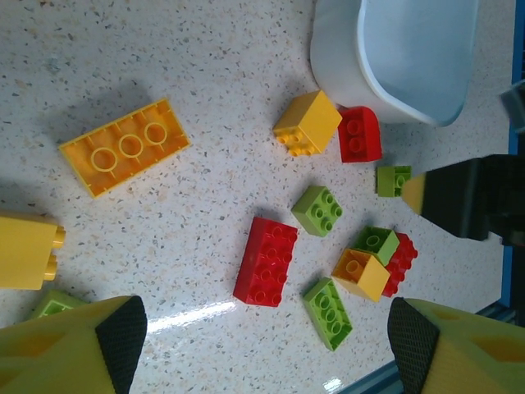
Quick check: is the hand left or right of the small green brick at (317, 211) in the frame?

Left

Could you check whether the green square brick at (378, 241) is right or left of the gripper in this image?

Right

